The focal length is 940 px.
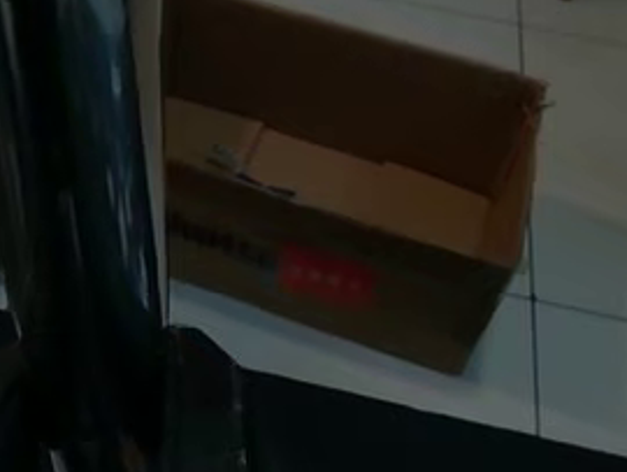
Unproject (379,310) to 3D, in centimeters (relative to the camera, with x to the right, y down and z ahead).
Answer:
(6.4, 7.6, 96.2)

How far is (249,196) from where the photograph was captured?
903 mm

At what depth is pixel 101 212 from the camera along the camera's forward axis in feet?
0.255

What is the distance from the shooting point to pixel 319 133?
1.200 m

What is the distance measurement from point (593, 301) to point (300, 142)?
39.2 cm

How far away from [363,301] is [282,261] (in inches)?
3.56

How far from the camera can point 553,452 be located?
3.144 feet

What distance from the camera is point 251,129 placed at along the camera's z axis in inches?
47.51

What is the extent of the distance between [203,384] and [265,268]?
88.5cm

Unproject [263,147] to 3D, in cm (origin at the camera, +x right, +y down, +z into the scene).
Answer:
(-6.5, -11.0, 118.8)

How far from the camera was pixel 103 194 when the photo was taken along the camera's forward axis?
77 millimetres

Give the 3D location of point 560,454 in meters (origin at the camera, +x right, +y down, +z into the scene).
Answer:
(0.240, 0.215, 0.960)

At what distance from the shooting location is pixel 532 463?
0.946 meters

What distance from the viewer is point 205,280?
1.015 meters

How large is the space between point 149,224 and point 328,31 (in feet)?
3.416

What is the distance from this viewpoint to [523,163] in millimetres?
1020

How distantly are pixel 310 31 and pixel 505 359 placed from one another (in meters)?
0.428

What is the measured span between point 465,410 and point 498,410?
0.034 metres
